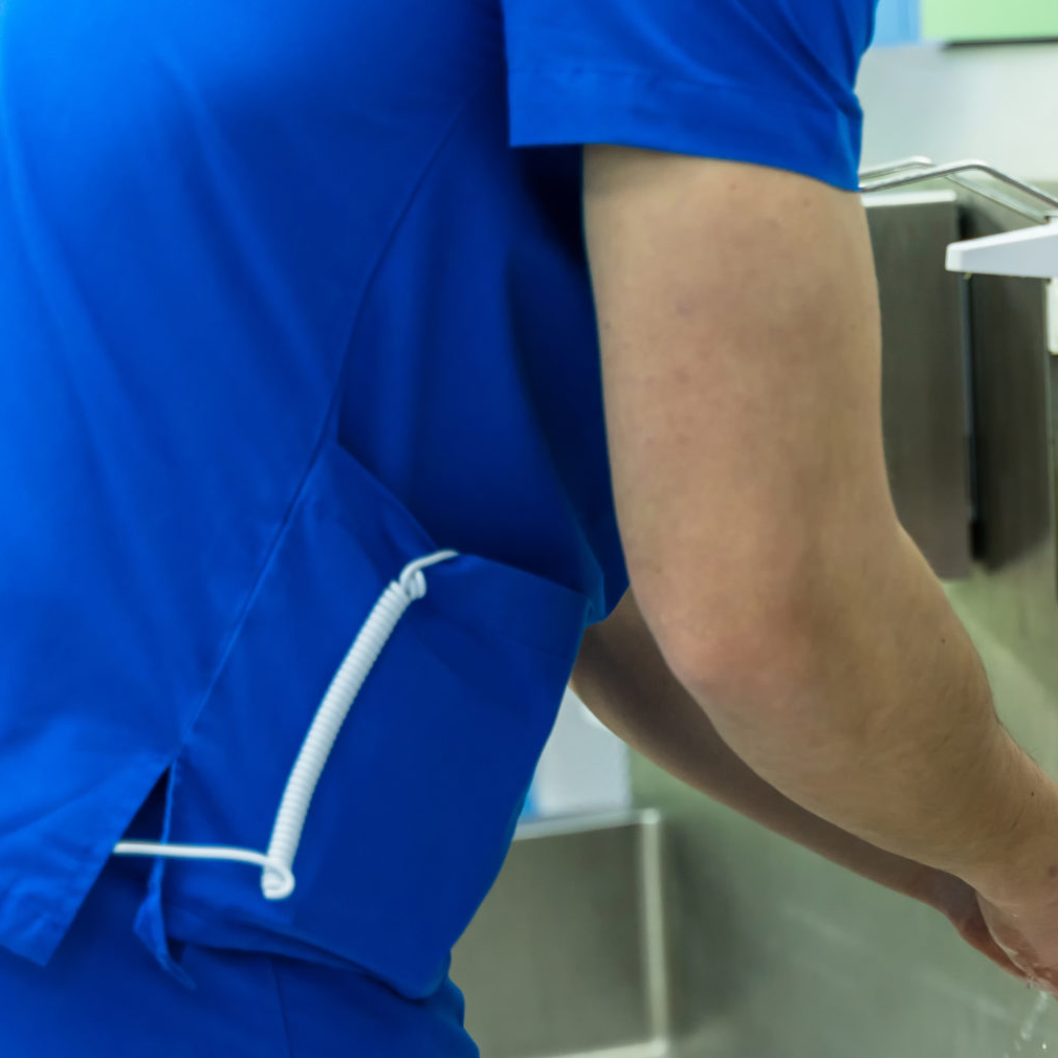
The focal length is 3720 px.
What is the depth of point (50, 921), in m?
1.558
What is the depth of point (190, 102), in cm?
153.1
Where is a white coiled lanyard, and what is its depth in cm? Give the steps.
Pixel: (315, 741)
Edge pixels: (234, 860), (440, 551)
Apparent size = √((440 - 234)² + (860 - 551)²) = 371 px
Actual size ≈ 15.6 cm
Distance = focal length · actual size / apparent size = 3720 · 15.6 / 371 = 156.4 cm
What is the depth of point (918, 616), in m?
1.578
